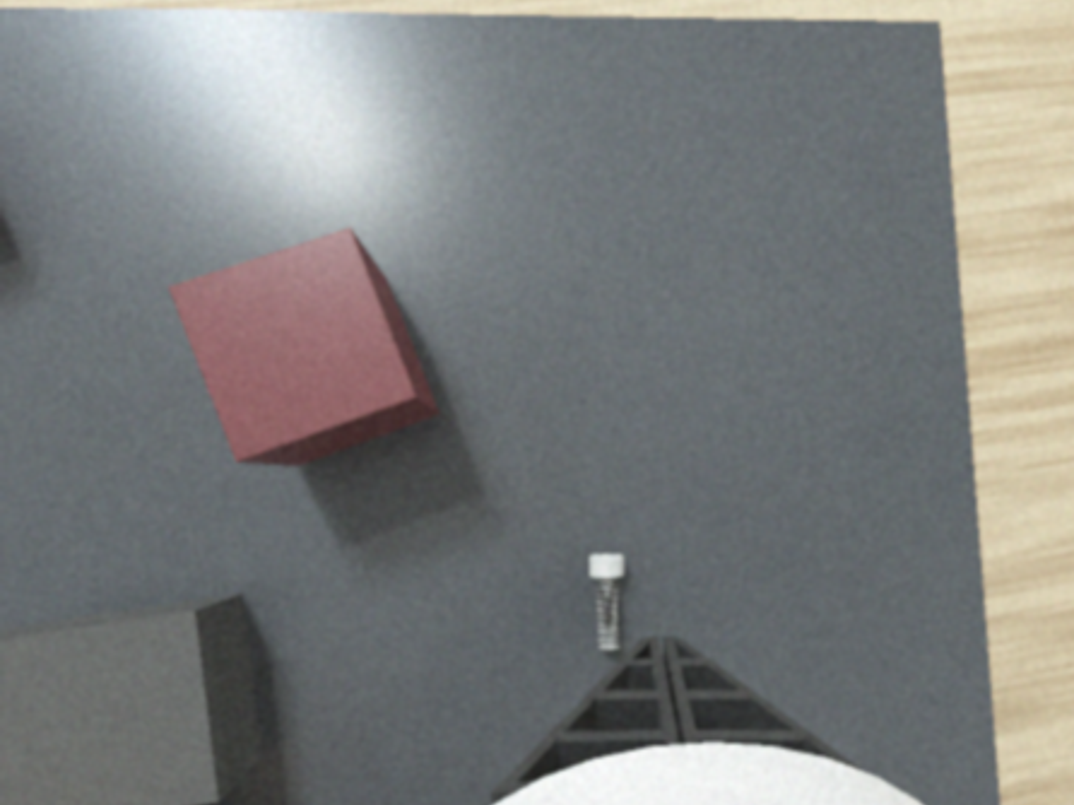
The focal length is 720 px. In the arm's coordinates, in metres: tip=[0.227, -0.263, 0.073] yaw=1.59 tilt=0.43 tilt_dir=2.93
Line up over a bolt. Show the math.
Bolt: pixel (608, 596)
Spot straight below the gripper: (617, 594)
Gap right in the picture ~ -0.003 m
Gap up in the picture ~ 0.001 m
Picture right, in the arm's axes = (cos(yaw), sin(yaw)) = (cos(1.59), sin(1.59)) = (-0.019, 1.000)
Picture up, in the arm's axes = (-sin(yaw), cos(yaw)) = (-1.000, -0.019)
Move = gap right * picture right + gap up * picture up = -0.003 * (-0.019, 1.000) + 0.001 * (-1.000, -0.019) = (-0.001, -0.003) m
Goal = tip + move = (0.227, -0.263) + (-0.001, -0.003) = (0.226, -0.266) m
Length of the move = sqrt((-0.001)**2 + (-0.003)**2) = 0.003 m
Lined up before moving (within 0.02 m)? 0.003 < 0.02, so yes
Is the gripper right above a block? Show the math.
Block: pixel (304, 353)
Spot straight below the gripper: (617, 594)
Gap right in the picture ~ -0.072 m
Gap up in the picture ~ 0.058 m
Picture right, in the arm's axes = (cos(yaw), sin(yaw)) = (cos(1.59), sin(1.59)) = (-0.019, 1.000)
Picture up, in the arm's axes = (-sin(yaw), cos(yaw)) = (-1.000, -0.019)
Move = gap right * picture right + gap up * picture up = -0.072 * (-0.019, 1.000) + 0.058 * (-1.000, -0.019) = (-0.057, -0.073) m
Goal = tip + move = (0.227, -0.263) + (-0.057, -0.073) = (0.170, -0.336) m
Length of the move = sqrt((-0.057)**2 + (-0.073)**2) = 0.093 m
Lined up (within 0.02 m)? 0.093 >= 0.02, so no
